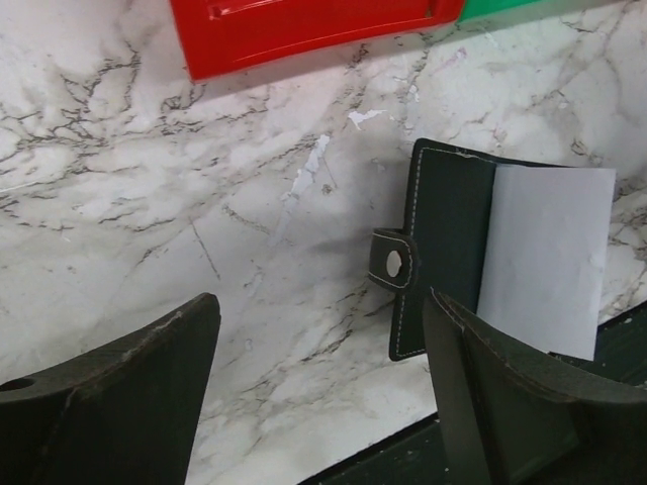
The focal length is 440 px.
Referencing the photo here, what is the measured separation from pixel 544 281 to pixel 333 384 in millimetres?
122

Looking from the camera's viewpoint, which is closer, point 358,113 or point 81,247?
point 81,247

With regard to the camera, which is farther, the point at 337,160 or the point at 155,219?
the point at 337,160

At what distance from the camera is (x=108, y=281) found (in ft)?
0.632

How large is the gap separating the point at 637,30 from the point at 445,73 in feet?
0.472

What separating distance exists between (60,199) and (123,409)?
133 mm

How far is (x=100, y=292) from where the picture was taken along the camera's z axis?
0.192 meters

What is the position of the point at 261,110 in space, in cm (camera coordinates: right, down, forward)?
(-2.8, -6.0, 20.2)

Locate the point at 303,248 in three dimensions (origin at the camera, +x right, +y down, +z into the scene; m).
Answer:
(-0.009, 0.003, 0.217)

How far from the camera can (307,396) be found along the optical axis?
22.9cm

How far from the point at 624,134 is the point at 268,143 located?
0.756ft

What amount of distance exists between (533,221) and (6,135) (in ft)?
0.785

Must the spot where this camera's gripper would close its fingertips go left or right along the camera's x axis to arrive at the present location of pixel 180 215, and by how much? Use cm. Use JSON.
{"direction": "left", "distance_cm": 6.3}

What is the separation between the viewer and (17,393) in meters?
0.067

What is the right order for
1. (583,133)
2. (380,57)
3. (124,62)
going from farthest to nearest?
(583,133), (380,57), (124,62)

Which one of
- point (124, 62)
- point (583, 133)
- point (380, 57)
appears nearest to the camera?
point (124, 62)

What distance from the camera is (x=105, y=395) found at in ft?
0.244

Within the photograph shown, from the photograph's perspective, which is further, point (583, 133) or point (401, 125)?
point (583, 133)

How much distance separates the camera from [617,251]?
28.4cm

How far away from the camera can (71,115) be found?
0.180 meters

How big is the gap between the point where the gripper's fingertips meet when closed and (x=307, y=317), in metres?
0.076

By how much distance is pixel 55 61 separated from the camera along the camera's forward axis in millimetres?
176

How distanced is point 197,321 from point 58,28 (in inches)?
5.36

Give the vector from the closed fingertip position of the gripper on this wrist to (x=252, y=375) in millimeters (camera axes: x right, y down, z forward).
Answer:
(-35, 46, 70)

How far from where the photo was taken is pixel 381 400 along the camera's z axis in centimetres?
24.4

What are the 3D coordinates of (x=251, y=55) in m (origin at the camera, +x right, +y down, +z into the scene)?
(-0.027, -0.070, 0.166)

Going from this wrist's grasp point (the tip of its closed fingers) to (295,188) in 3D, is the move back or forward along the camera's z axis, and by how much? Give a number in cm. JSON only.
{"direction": "forward", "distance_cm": 6.3}
